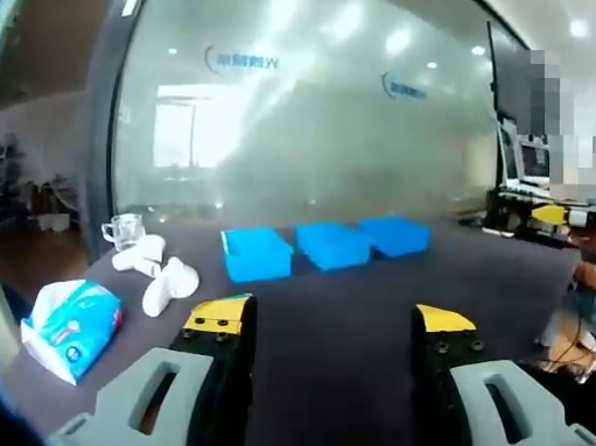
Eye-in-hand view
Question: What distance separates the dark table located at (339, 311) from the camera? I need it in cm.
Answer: 32.9 centimetres from the camera.

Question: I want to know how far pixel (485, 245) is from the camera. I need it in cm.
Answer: 52.8 centimetres from the camera.

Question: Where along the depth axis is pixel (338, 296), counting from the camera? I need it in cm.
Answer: Maybe 37.2 centimetres.

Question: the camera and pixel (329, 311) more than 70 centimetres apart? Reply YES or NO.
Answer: NO

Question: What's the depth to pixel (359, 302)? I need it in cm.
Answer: It's roughly 35.1 centimetres from the lens.

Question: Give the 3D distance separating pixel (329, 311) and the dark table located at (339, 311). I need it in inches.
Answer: Roughly 0.6 inches in a straight line.

